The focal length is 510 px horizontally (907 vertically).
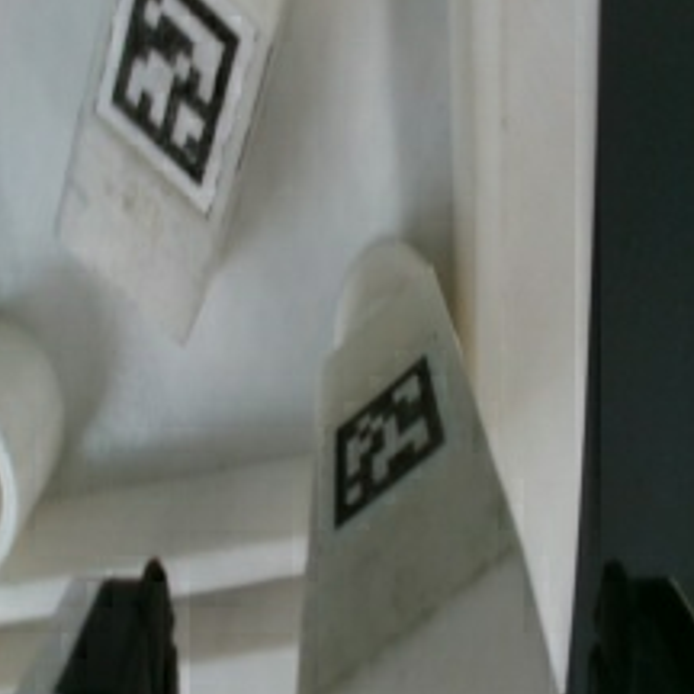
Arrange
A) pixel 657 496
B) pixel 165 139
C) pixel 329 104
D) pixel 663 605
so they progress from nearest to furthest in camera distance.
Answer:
1. pixel 663 605
2. pixel 165 139
3. pixel 329 104
4. pixel 657 496

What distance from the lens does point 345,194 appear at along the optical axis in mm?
143

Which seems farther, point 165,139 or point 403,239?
point 403,239

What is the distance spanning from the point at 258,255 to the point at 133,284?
0.038 metres

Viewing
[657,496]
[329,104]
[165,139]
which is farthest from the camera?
[657,496]

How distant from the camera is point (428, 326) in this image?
0.363 feet

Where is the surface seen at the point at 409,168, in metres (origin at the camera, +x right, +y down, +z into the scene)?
(0.018, -0.028, 0.142)

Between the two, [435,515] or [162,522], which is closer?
[435,515]

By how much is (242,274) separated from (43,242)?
0.056 m

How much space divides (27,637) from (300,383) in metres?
0.094

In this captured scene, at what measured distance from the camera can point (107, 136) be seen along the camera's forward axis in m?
0.110

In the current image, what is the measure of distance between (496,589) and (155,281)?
0.284ft

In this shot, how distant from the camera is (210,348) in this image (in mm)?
151

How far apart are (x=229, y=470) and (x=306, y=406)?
2.7cm

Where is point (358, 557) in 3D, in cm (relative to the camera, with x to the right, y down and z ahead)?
(0.2, 1.8, 7.8)

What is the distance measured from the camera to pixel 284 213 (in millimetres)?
143

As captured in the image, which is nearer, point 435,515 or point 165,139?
point 435,515

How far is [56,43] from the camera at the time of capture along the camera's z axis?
13.3 cm

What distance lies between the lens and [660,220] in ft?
0.485

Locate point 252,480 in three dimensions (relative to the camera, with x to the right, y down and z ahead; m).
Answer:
(-0.029, 0.023, 0.156)

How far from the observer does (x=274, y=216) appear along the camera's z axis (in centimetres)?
14.3

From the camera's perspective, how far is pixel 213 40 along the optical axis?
10.6cm

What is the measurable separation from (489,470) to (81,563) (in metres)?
0.122
